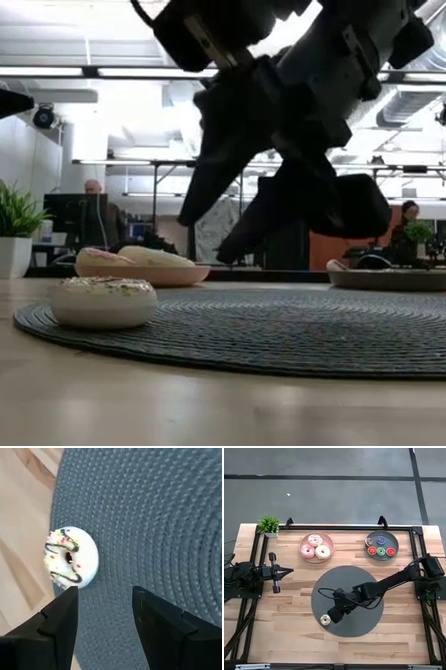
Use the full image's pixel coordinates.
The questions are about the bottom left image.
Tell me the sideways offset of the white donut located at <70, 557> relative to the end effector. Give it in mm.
Left by 26 mm.
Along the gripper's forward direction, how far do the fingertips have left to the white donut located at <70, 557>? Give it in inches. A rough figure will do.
3 in.
